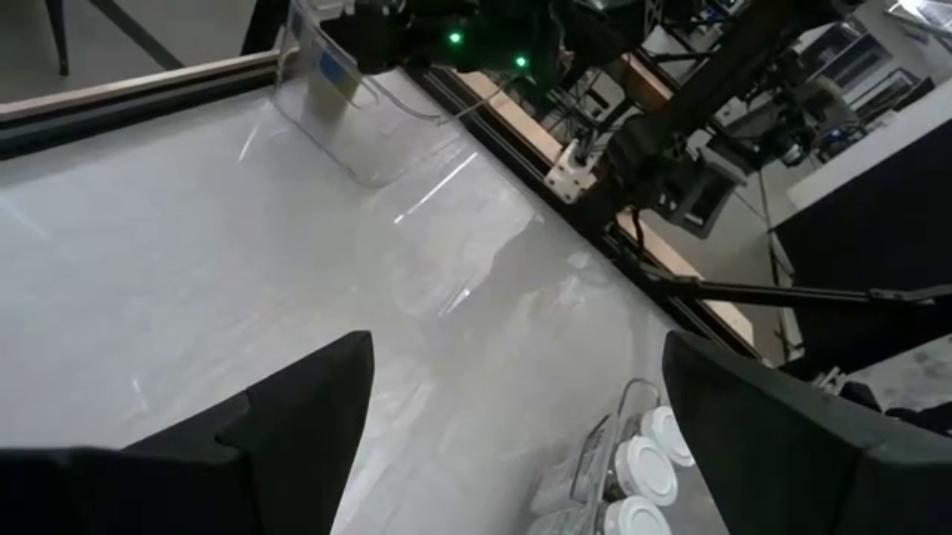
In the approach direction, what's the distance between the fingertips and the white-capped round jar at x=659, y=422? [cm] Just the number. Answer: 19.6
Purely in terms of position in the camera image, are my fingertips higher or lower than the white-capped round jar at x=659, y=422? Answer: higher
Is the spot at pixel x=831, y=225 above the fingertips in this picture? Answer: yes
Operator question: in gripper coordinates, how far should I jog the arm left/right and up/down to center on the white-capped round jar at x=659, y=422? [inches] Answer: right by 4.8, down by 6.6
